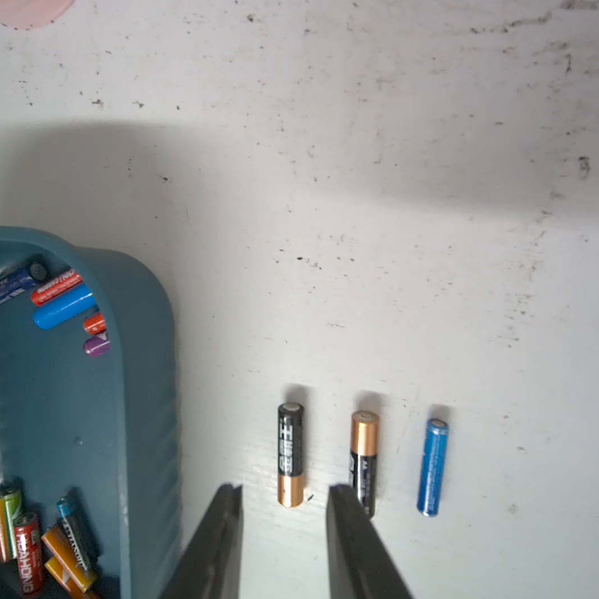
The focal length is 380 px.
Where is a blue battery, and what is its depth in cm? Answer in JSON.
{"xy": [437, 429], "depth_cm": 17.9}
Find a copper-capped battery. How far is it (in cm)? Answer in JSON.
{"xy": [366, 420], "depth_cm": 18.6}
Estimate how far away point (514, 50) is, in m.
0.16
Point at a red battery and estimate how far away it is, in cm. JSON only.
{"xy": [28, 535], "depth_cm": 24.4}
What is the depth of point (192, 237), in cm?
20.8
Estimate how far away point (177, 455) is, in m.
0.22
